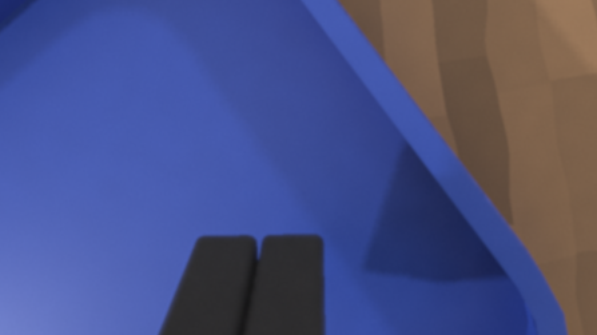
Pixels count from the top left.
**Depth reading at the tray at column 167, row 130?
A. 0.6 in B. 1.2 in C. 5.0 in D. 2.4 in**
C. 5.0 in

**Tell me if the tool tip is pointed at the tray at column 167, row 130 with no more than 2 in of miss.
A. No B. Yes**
B. Yes

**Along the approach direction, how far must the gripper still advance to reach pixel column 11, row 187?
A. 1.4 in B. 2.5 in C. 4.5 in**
A. 1.4 in

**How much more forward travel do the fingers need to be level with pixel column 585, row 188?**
0.7 in

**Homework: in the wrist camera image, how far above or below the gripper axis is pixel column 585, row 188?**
up: 0.4 in

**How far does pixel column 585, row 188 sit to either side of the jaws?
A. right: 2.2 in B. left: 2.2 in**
A. right: 2.2 in

